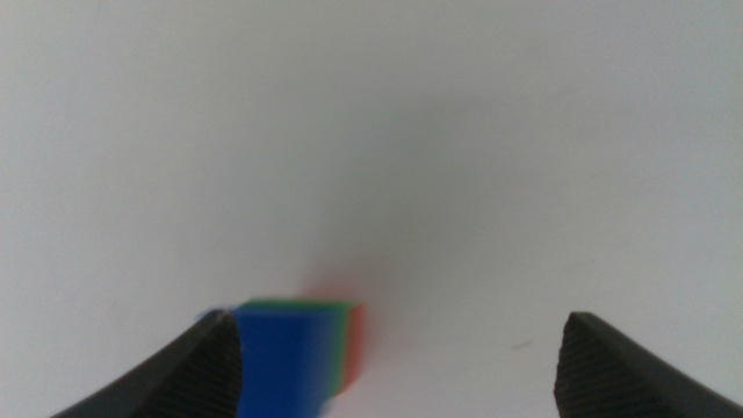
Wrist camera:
The axial distance from the jaws to the blue cube at (x=280, y=353) is 10cm.
Measured sideways from the fingers, the position of the blue cube at (x=280, y=353) is 5cm to the left.
